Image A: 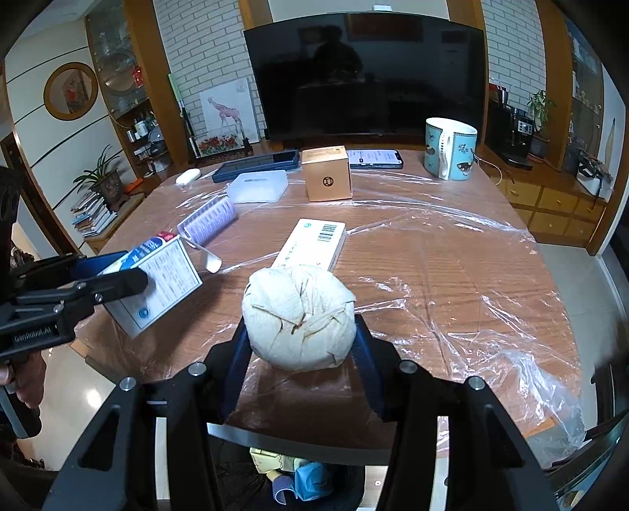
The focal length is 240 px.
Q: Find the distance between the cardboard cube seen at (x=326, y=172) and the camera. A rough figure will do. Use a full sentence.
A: The picture puts the cardboard cube seen at (x=326, y=172) at a depth of 0.28 m.
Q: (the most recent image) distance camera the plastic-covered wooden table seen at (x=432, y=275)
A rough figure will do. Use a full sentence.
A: From the lens, the plastic-covered wooden table seen at (x=432, y=275) is about 0.20 m away.
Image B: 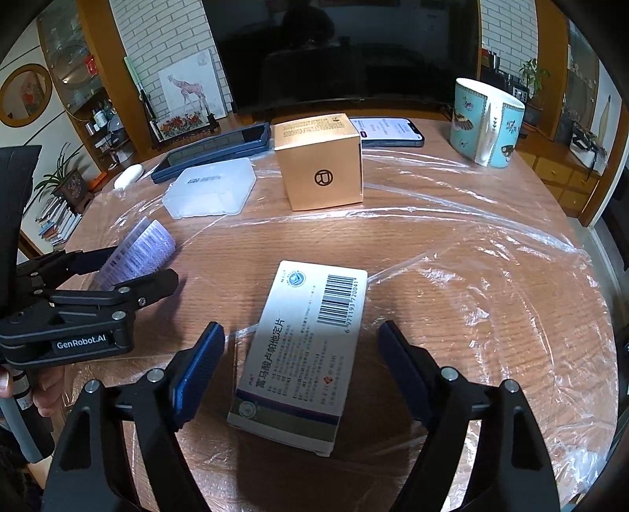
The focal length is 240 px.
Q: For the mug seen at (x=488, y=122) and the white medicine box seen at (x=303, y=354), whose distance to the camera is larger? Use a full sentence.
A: In this photo, of the mug seen at (x=488, y=122) and the white medicine box seen at (x=303, y=354), the more distant one is the mug.
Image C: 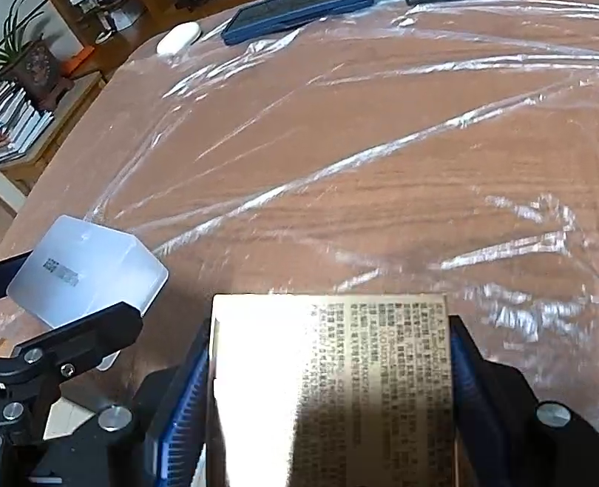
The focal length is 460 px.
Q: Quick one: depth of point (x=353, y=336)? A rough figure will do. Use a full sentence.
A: The distance from the camera to point (x=353, y=336) is 0.10 m.
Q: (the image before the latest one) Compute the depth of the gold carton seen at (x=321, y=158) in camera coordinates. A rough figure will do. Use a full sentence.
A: Measured from the camera, the gold carton seen at (x=321, y=158) is 0.15 m away.
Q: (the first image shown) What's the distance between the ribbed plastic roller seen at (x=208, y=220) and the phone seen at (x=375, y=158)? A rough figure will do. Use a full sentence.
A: As the crow flies, the ribbed plastic roller seen at (x=208, y=220) to the phone seen at (x=375, y=158) is 0.28 m.
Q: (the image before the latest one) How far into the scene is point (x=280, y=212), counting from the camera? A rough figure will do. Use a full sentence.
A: The camera is separated from point (x=280, y=212) by 0.19 m.
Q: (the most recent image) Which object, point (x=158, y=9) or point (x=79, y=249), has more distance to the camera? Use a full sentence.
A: Ranking point (x=158, y=9) and point (x=79, y=249) by depth, the farther comes out as point (x=158, y=9).
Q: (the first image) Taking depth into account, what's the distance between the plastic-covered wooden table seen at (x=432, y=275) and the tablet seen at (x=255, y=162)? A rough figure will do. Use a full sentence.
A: The straight-line distance between the plastic-covered wooden table seen at (x=432, y=275) and the tablet seen at (x=255, y=162) is 0.35 m.
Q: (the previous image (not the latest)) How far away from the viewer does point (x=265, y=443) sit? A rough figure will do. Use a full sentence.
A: The distance between the lens and point (x=265, y=443) is 0.10 m.
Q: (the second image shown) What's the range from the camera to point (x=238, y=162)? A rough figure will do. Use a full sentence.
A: Relative to the camera, point (x=238, y=162) sits at a depth of 0.20 m.
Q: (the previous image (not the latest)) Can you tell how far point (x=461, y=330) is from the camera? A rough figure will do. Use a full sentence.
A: The z-distance from the camera to point (x=461, y=330) is 0.11 m.
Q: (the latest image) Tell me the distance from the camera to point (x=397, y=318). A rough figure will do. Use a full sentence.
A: Looking through the camera, point (x=397, y=318) is about 0.10 m away.
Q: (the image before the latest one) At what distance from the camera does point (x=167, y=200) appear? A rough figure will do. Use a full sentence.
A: The depth of point (x=167, y=200) is 0.20 m.
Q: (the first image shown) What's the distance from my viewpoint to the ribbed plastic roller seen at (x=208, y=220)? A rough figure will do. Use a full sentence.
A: Relative to the camera, the ribbed plastic roller seen at (x=208, y=220) sits at a depth of 0.28 m.
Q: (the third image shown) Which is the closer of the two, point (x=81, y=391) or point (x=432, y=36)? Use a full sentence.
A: Of point (x=81, y=391) and point (x=432, y=36), the lower depth value goes to point (x=81, y=391).
